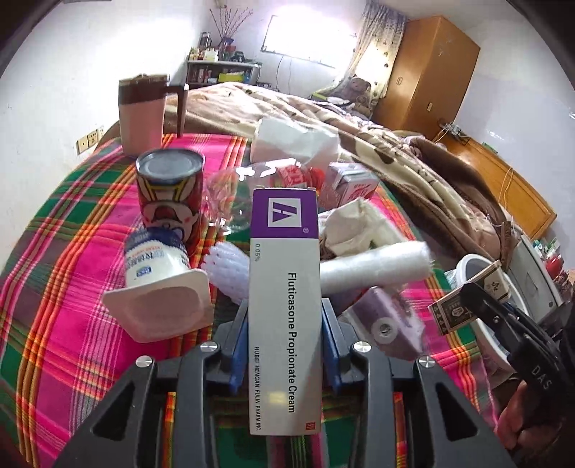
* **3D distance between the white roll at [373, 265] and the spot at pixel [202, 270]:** 3.8 inches
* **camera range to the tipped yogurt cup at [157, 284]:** 3.7 inches
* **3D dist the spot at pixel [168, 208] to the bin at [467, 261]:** 16.7 inches
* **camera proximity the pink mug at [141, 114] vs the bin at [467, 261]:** the pink mug
